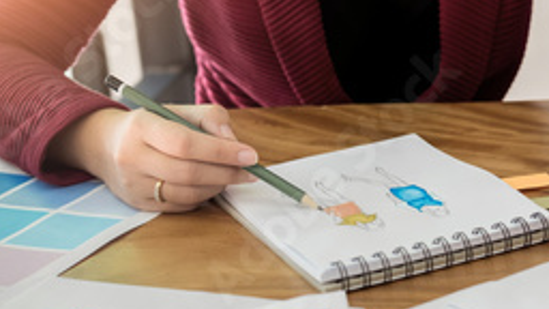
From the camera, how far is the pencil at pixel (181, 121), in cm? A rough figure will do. 96 centimeters
